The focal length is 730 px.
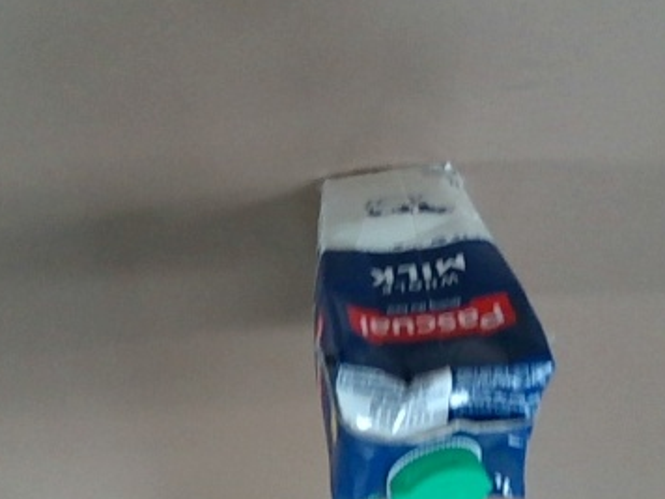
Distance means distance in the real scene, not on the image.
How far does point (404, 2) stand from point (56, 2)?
6.73 inches

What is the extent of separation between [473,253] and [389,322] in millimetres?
53

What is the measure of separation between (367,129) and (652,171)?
0.510 feet

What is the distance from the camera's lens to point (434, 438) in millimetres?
222

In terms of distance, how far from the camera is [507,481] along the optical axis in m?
0.24

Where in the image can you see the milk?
(424, 372)

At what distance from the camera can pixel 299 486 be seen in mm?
501

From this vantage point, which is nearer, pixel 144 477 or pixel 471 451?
pixel 471 451

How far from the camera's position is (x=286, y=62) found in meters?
0.38

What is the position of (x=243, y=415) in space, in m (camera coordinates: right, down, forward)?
(-0.059, 0.111, 0.473)

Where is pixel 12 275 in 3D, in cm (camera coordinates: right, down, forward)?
(-19.3, 1.6, 42.9)

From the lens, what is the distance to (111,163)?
1.305ft

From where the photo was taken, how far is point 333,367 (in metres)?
0.23

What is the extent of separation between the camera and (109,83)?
37.9 centimetres

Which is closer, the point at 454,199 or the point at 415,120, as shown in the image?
the point at 454,199

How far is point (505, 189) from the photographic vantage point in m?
0.40

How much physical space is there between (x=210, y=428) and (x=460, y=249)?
26.1cm

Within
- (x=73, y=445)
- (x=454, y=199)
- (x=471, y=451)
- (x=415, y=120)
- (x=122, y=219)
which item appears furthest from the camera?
(x=73, y=445)
